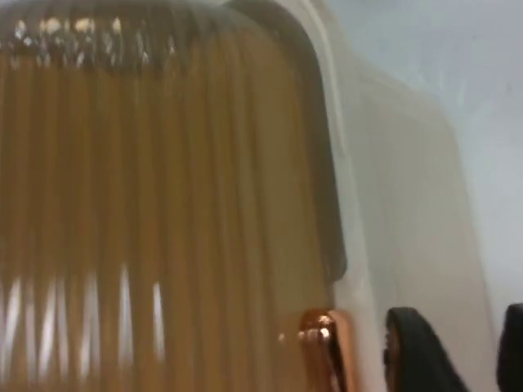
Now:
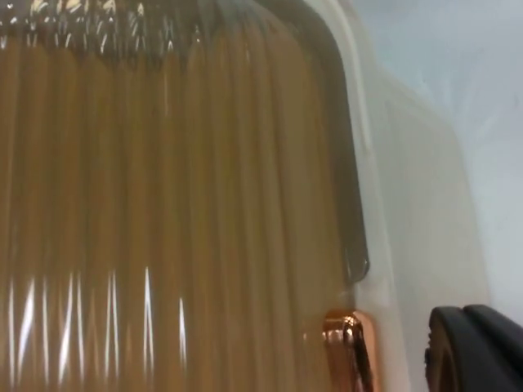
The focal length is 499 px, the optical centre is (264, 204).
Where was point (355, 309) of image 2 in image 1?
[334, 307]
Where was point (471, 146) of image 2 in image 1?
[463, 136]
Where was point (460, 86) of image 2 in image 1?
[451, 75]
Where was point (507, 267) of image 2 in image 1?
[501, 257]
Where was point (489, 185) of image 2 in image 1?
[482, 175]
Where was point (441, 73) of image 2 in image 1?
[433, 63]
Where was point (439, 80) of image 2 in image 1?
[430, 70]
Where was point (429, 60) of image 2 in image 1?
[420, 50]
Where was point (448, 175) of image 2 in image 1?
[439, 167]
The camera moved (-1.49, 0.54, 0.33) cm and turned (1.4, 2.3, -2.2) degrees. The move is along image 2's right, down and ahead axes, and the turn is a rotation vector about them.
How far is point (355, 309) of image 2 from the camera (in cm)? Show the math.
Same point in image 1: (334, 307)
Lens distortion: small
Corrected for the turn = (334, 307) rotated by (-1.4, -2.3, 2.2) degrees = (310, 322)
Disparity in x = 310 − 355 = -45 px
Pixels from centre = 310 − 264 = 46 px
Depth = (focal length × move right − pixels from centre × move ahead) ÷ disparity = (499 × (-1.49) − 46 × 0.33) ÷ (-45) = (-743.51 − 15.18) ÷ (-45) = -758.69 ÷ (-45) = 16.9 cm
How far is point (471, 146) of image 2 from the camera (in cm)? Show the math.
Same point in image 1: (463, 136)
Lens distortion: small
Corrected for the turn = (463, 136) rotated by (-1.4, -2.3, 2.2) degrees = (442, 156)
Disparity in x = 442 − 471 = -29 px
Pixels from centre = 442 − 264 = 178 px
Depth = (focal length × move right − pixels from centre × move ahead) ÷ disparity = (499 × (-1.49) − 178 × 0.33) ÷ (-29) = (-743.51 − 58.74) ÷ (-29) = -802.25 ÷ (-29) = 27.7 cm
